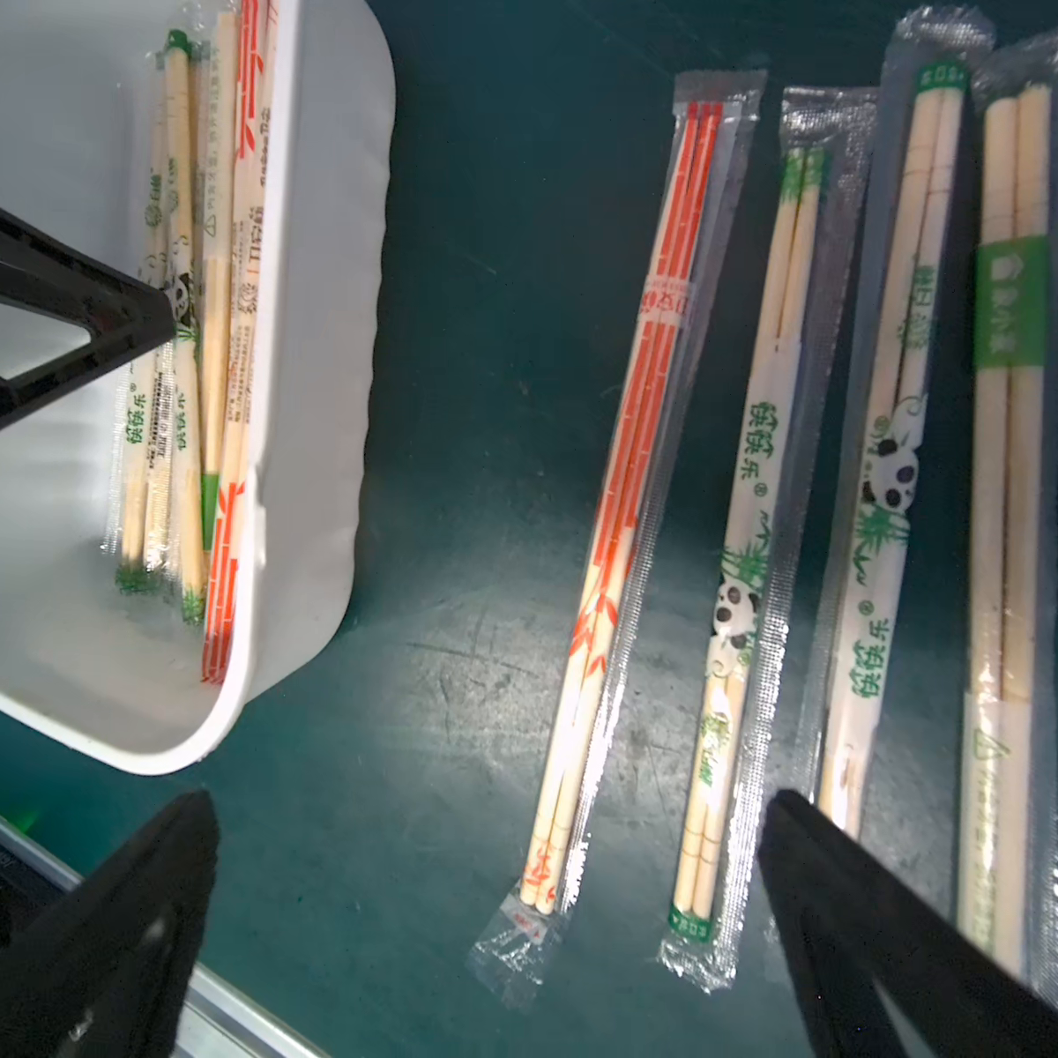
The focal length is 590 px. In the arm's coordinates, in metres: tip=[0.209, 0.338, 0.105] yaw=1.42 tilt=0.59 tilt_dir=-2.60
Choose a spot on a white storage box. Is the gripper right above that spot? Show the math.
White storage box: pixel (26, 93)
Where the gripper would land: (599, 681)
Offset right in the picture ≈ -0.196 m
Offset up in the picture ≈ 0.186 m
Picture right, in the arm's axes = (cos(yaw), sin(yaw)) = (cos(1.42), sin(1.42)) = (0.150, 0.989)
Picture up, in the arm's axes = (-sin(yaw), cos(yaw)) = (-0.989, 0.150)
Move = offset right × picture right + offset up × picture up = -0.196 × (0.150, 0.989) + 0.186 × (-0.989, 0.150) = (-0.213, -0.166) m
Target = tip + move = (0.209, 0.338) + (-0.213, -0.166) = (-0.004, 0.172) m
Length of the move = √((-0.213)² + (-0.166)²) = 0.270 m
Lined up (within 0.02 m)? 0.270 ≥ 0.02, so no
